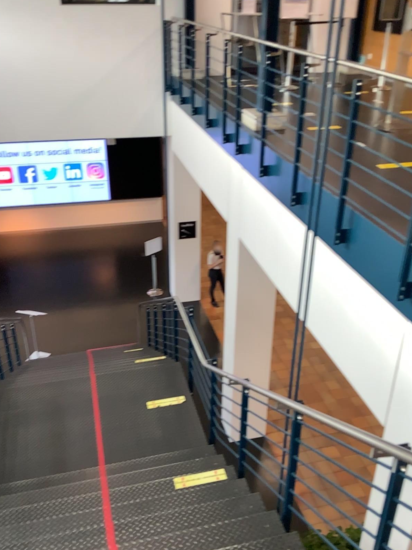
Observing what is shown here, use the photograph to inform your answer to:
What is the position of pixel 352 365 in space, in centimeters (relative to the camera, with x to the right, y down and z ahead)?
(116, 71, 431)

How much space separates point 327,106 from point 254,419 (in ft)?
7.61

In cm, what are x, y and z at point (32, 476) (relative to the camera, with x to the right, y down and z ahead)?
(-146, 169, 461)

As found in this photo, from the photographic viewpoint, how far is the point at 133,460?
4621mm

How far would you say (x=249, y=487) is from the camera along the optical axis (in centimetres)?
389

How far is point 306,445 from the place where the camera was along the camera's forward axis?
2925mm

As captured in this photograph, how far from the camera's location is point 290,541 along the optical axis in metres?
2.94

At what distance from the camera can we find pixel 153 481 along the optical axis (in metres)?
4.13

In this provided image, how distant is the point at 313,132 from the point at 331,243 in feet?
2.95

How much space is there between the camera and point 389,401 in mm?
3736

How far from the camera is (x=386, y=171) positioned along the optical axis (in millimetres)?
3346

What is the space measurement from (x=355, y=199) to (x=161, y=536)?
2.53m

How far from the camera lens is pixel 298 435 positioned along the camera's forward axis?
301 centimetres

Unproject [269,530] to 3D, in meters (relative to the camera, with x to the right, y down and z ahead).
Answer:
(0.37, 1.47, 3.15)

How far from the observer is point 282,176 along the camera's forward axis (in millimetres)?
4967
